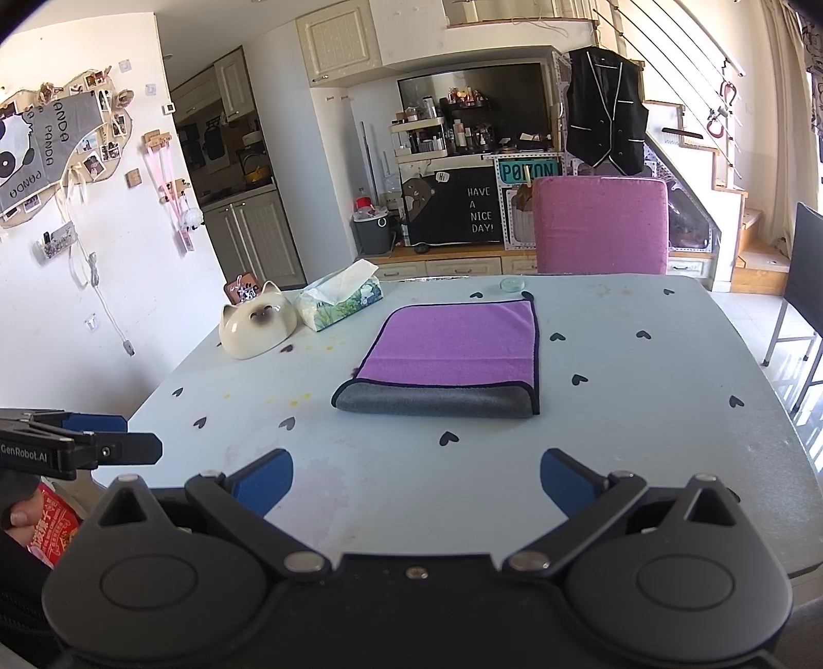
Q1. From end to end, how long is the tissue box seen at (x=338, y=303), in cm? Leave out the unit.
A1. 18.0

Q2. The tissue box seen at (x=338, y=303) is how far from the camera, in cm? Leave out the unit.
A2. 77.5

